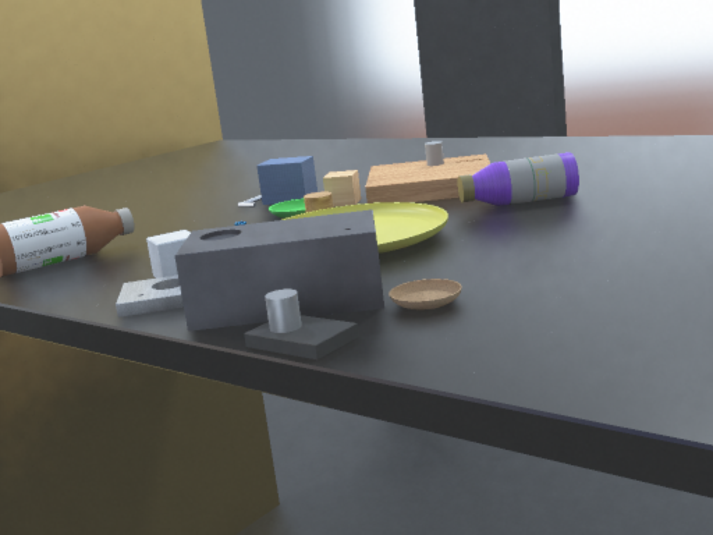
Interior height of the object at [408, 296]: 0.008 m
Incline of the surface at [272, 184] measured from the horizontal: 90 degrees
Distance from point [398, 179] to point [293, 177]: 0.142 m
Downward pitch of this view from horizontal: 15 degrees
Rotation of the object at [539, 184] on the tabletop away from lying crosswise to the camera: 6 degrees
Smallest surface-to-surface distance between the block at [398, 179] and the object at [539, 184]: 0.041 m
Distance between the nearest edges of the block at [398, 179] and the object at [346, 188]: 0.011 m
